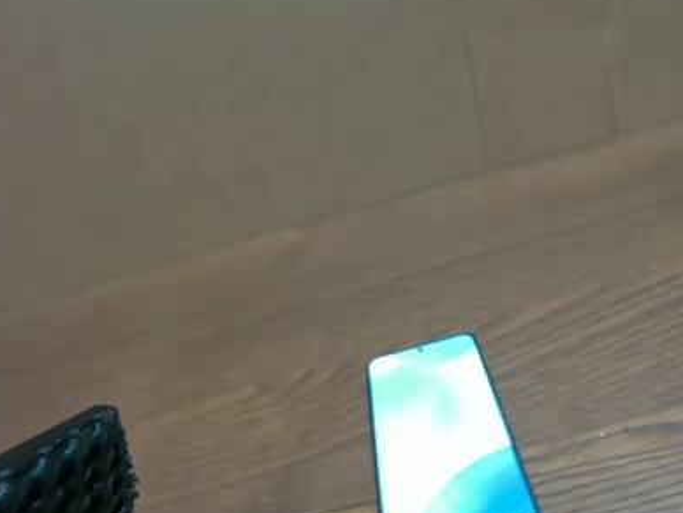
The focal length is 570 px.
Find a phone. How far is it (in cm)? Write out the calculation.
Location: (451, 480)
Edges: (376, 454), (513, 441)
Size in pixels = sqrt((513 - 376)**2 + (454 - 441)**2) = 138 px
Real size ~ 7.4 cm
Depth = focal length * real size / size in pixels = 570 * 7.4 / 138 = 30.6 cm
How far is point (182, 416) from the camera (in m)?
0.39
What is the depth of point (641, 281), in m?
0.41
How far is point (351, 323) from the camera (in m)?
0.45
